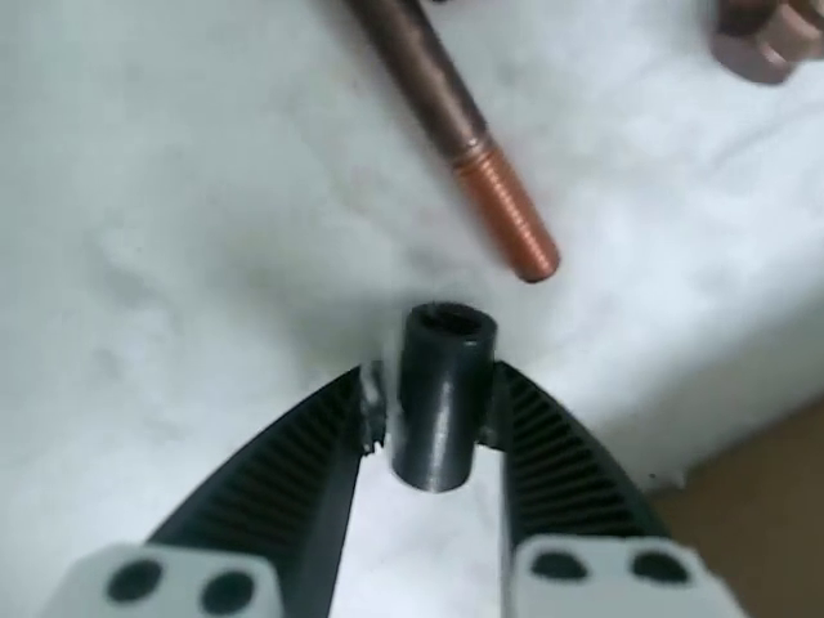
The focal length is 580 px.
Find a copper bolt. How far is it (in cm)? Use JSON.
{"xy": [449, 122], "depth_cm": 10.9}
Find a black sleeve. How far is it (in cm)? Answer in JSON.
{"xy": [442, 392], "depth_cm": 11.9}
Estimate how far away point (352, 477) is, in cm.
11.6
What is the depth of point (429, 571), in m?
0.167
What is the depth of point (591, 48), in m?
0.111
